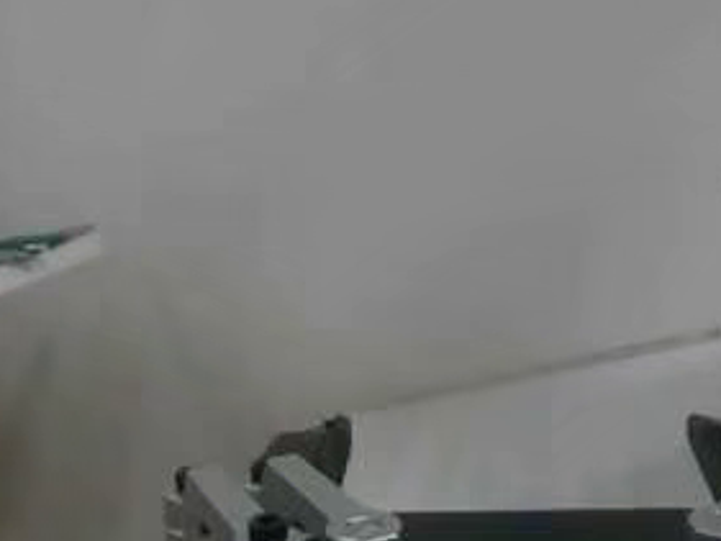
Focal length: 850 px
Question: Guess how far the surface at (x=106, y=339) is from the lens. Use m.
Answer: 0.832

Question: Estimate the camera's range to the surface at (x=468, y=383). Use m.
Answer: 0.741

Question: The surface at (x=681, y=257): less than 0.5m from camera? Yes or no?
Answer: No

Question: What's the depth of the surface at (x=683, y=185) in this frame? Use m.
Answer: 0.648

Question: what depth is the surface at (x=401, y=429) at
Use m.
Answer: 0.682

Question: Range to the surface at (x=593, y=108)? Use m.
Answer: 0.654

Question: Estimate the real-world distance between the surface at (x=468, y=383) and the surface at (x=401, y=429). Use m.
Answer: 0.090

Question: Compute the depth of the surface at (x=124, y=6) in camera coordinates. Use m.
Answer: 0.745

